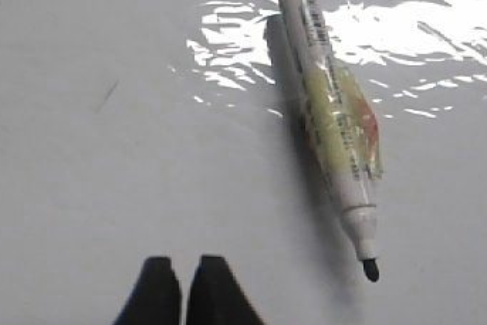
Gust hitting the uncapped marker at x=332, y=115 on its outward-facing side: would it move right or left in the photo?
Left
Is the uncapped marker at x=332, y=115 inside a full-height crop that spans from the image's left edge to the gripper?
No
